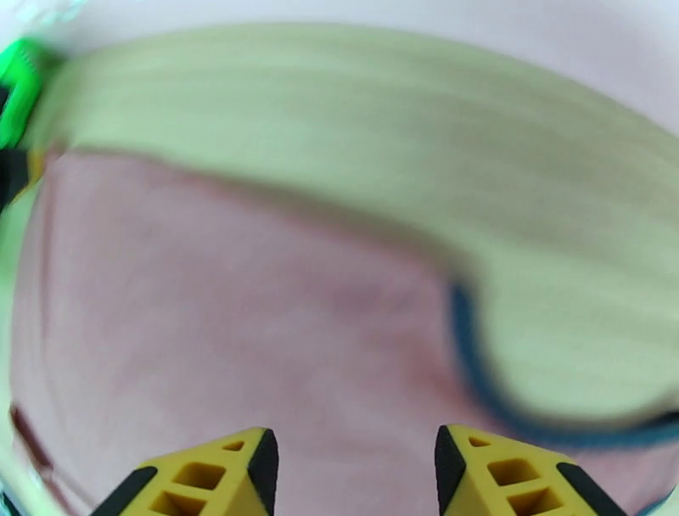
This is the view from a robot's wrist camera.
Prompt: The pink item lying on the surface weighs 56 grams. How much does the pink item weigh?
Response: It weighs 56 grams.

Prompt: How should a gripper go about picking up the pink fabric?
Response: Pinch it gently by an edge or a raised fold, then lift slowly so that it doesn't slip or snag.

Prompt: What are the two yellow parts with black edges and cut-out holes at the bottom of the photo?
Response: The gripper's fingers

Prompt: Give me the range from the camera to the cloth seen at (238, 323). (Unit: inches)
Response: around 8.3 inches

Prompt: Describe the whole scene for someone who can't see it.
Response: A wrist or gripper camera looks down through two jaws at a soft-looking item spread over a pale wood-look surface. The view is blurry, with a whitish area beyond the surface and something bright green and black at the left edge.

